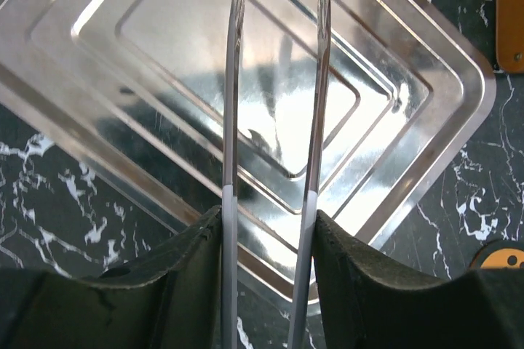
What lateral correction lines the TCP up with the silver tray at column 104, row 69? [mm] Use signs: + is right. -122
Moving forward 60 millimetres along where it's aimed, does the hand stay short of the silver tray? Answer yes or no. Yes.
